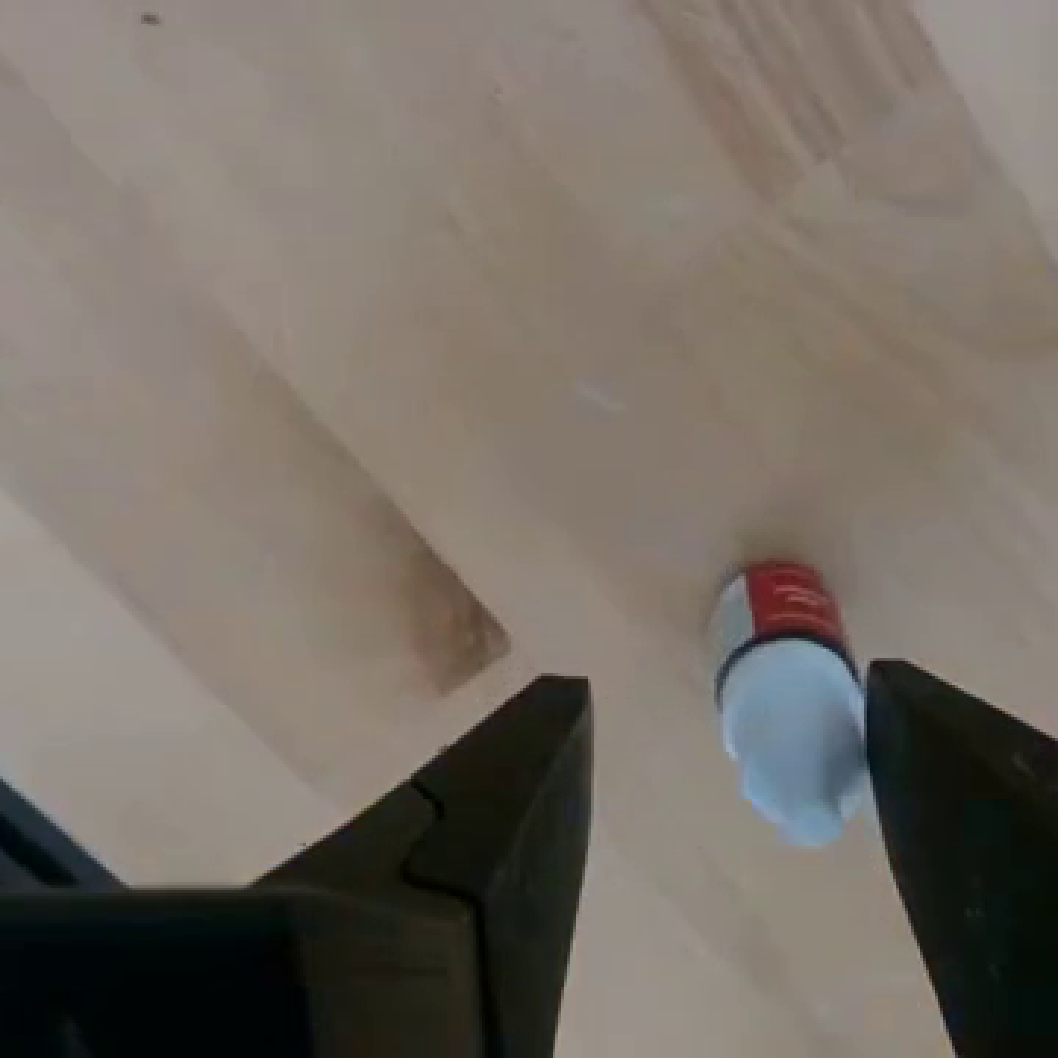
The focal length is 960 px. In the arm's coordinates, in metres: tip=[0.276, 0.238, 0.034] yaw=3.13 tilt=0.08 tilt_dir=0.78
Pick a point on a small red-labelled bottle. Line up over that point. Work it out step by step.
Small red-labelled bottle: at (789, 700)
Spot straight below the gripper: (730, 680)
Offset right in the image ≈ 0.007 m
Offset up in the image ≈ 0.000 m
Image right, in the arm's axes = (cos(yaw), sin(yaw)) = (cos(3.13), sin(3.13)) = (-1.000, 0.012)
Image up, in the arm's axes = (-sin(yaw), cos(yaw)) = (-0.012, -1.000)
Move = offset right × image right + offset up × image up = 0.007 × (-1.000, 0.012) + 0.000 × (-0.012, -1.000) = (-0.007, 0.000) m
Goal = tip + move = (0.276, 0.238) + (-0.007, 0.000) = (0.269, 0.238) m
Distance to move = √((-0.007)² + 0.000²) = 0.007 m
Already lined up (within 0.02 m)? 0.007 < 0.02, so yes
